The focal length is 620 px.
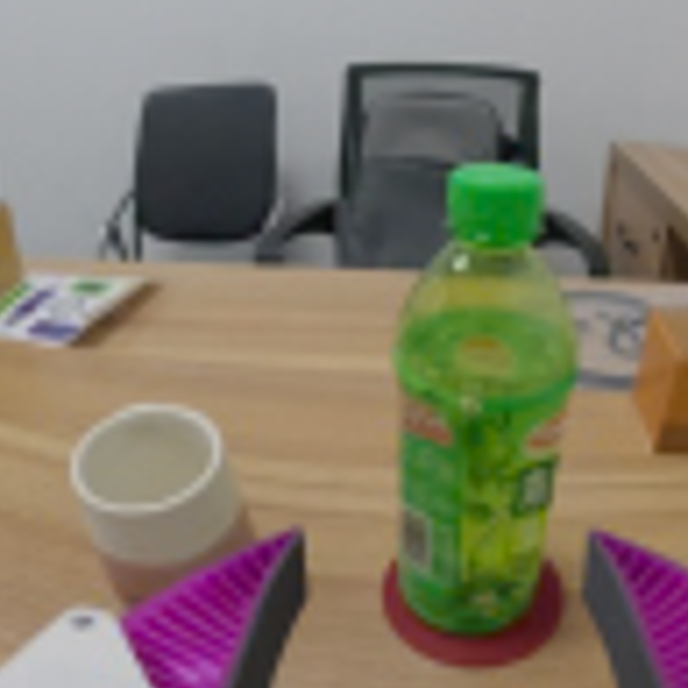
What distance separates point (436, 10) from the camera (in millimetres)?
1394

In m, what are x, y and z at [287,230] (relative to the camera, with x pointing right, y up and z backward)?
(-0.110, 0.210, -1.149)

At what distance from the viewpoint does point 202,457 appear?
0.302 meters

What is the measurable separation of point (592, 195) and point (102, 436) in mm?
1553

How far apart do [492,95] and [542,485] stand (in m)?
1.145

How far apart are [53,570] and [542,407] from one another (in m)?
0.272

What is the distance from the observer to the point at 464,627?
0.248 m

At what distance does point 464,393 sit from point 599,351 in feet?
1.075

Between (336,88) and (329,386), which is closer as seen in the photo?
(329,386)

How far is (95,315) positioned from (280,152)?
1.217 m

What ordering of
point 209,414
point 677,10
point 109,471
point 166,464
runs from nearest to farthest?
point 109,471, point 166,464, point 209,414, point 677,10

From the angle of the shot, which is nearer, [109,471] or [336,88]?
[109,471]

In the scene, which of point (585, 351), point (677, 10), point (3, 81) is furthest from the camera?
point (3, 81)

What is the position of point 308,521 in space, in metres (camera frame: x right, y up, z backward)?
(-0.022, -0.098, -0.335)

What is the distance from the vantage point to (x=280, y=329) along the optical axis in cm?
52.8

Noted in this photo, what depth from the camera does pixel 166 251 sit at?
71.55 inches

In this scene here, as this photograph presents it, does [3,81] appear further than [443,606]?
Yes

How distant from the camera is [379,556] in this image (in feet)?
1.017

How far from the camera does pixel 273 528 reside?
331 mm

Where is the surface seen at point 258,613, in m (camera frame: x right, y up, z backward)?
(-0.018, -0.053, -0.113)

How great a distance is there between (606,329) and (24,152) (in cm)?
191.2

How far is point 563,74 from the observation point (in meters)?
1.410

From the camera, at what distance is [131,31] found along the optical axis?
1.539 m
